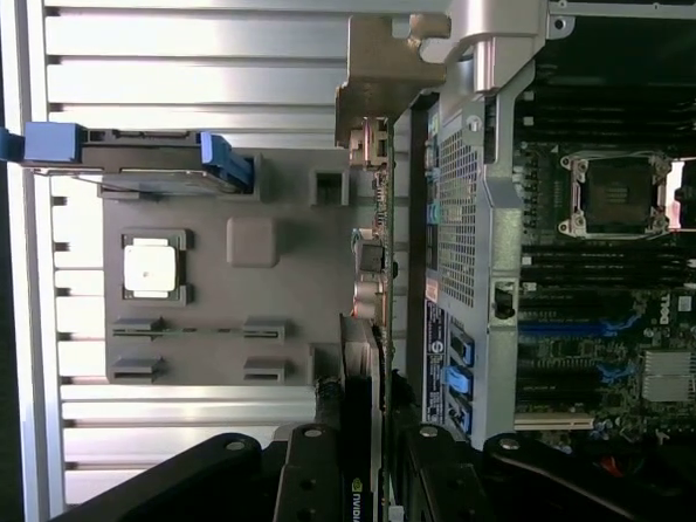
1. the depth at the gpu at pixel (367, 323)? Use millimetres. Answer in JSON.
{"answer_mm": 161}
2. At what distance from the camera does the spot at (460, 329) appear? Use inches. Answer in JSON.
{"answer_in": 11.8}
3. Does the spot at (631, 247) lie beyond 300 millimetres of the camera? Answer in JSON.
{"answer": true}
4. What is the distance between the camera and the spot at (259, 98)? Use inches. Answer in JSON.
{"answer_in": 15.6}
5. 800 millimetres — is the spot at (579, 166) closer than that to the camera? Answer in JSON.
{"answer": true}
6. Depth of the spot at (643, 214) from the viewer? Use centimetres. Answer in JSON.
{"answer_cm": 39.7}
